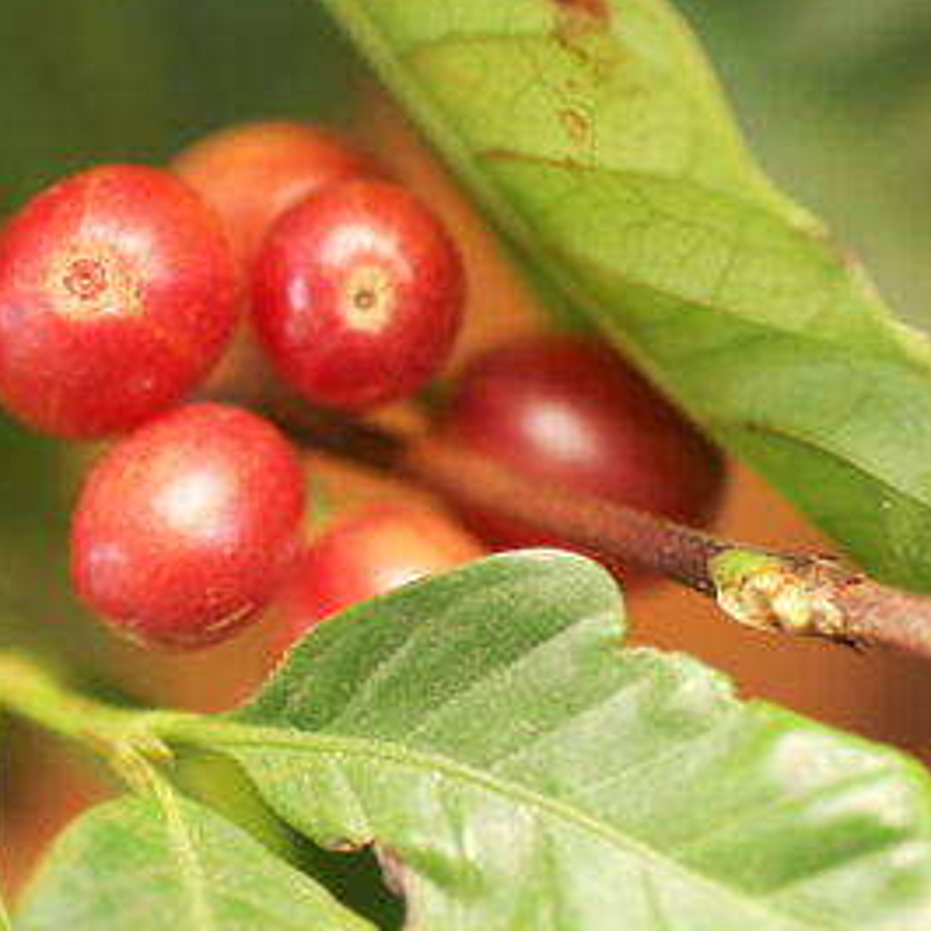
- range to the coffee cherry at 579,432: 13.1 centimeters
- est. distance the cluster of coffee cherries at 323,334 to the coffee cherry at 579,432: 1.6 centimeters
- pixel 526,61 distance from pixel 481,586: 2.6 centimeters
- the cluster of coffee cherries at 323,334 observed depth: 12.6 centimeters
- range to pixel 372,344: 12.5 centimeters
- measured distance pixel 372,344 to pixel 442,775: 2.4 centimeters
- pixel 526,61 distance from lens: 11.8 centimeters
